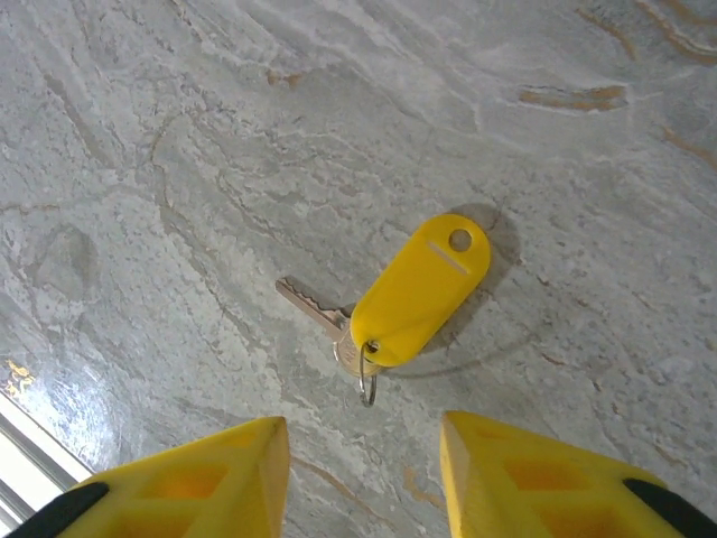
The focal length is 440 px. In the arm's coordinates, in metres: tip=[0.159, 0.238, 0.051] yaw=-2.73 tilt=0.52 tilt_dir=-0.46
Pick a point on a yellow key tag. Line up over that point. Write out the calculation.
Yellow key tag: at (437, 271)
Going straight down, the gripper lands at: (407, 383)
Gap right in the picture ≈ 0.010 m
Gap up in the picture ≈ 0.033 m
Picture right, in the arm's axes = (cos(yaw), sin(yaw)) = (cos(-2.73), sin(-2.73)) = (-0.916, -0.400)
Picture up, in the arm's axes = (-sin(yaw), cos(yaw)) = (0.400, -0.916)
Move = gap right · picture right + gap up · picture up = 0.010 · (-0.916, -0.400) + 0.033 · (0.400, -0.916) = (0.004, -0.034) m
Goal = tip + move = (0.159, 0.238) + (0.004, -0.034) = (0.163, 0.204) m
Length of the move = √(0.004² + (-0.034)²) = 0.034 m
Lined up already (within 0.02 m)? 0.034 ≥ 0.02, so no
